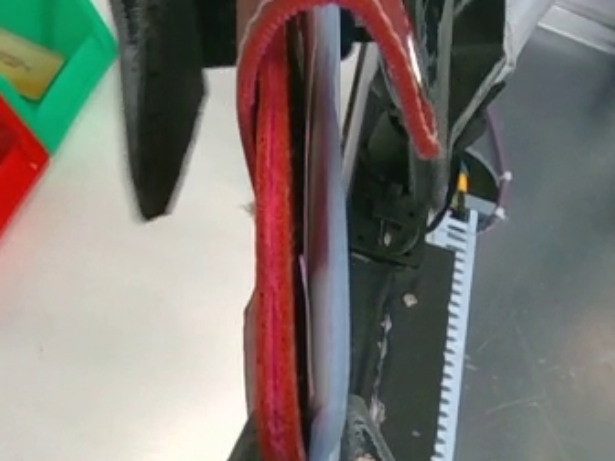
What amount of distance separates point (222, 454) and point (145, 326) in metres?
0.107

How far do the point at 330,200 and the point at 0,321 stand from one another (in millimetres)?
488

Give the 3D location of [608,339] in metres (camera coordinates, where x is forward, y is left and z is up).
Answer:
(0.670, -0.260, -0.094)

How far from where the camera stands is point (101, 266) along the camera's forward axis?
1.886 ft

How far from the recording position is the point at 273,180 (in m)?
0.089

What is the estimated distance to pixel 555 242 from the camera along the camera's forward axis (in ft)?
2.329

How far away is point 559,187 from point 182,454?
438 mm

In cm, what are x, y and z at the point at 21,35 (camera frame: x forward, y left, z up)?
(65.3, 22.9, 15.4)

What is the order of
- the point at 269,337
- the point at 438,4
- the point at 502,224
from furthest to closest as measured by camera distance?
the point at 502,224, the point at 438,4, the point at 269,337

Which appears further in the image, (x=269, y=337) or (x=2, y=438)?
(x=2, y=438)

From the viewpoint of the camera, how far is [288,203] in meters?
0.089

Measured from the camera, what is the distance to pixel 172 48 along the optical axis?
0.159m

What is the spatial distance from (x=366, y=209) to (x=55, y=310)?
25.8cm

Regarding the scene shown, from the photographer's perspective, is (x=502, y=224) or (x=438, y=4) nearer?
(x=438, y=4)

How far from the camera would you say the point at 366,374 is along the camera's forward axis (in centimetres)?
58.7

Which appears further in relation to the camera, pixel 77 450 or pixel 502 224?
pixel 502 224

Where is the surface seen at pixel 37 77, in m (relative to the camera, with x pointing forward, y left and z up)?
(0.640, 0.212, 0.119)

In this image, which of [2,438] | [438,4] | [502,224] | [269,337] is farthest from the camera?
[502,224]

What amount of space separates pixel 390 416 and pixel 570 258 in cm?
24.5

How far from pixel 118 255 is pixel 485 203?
324 millimetres

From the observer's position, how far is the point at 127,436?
51.5 cm

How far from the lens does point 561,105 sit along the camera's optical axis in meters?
0.808

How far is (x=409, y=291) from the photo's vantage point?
0.635 metres
